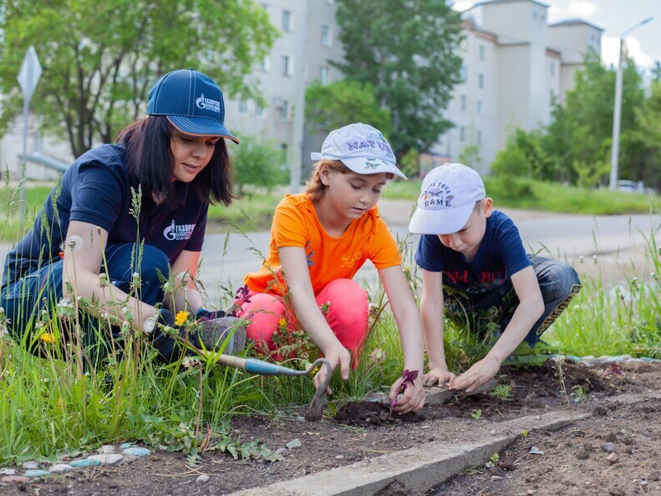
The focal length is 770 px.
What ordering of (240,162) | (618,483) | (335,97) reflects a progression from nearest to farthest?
(618,483)
(240,162)
(335,97)

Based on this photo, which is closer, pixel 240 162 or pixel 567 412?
pixel 567 412

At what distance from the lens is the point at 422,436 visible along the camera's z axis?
8.16 feet

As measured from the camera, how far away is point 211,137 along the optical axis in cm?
289

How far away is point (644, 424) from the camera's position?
2692mm

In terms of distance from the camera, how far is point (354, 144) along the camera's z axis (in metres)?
3.03

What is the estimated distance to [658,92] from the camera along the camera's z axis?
42.0 m

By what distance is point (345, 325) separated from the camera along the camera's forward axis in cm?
311

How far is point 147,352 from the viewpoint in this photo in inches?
96.9

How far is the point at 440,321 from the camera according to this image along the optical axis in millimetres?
3324

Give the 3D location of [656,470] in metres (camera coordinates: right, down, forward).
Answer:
(0.92, 0.63, 2.19)

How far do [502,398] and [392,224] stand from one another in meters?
12.6

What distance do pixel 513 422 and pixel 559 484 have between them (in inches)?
21.2

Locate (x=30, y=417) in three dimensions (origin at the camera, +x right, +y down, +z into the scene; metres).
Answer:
(-0.83, 0.47, 2.12)

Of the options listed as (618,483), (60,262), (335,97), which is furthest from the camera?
(335,97)

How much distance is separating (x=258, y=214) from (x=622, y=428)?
12.6 m

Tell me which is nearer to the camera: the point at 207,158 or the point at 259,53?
the point at 207,158

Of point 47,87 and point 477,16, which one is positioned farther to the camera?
point 477,16

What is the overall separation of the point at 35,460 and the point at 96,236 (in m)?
0.84

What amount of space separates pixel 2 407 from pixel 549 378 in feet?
7.54

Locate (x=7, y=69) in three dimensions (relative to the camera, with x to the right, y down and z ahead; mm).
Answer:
(-6712, -3704, 15929)

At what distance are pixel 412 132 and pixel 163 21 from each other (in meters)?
29.3

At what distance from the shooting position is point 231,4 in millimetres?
16977
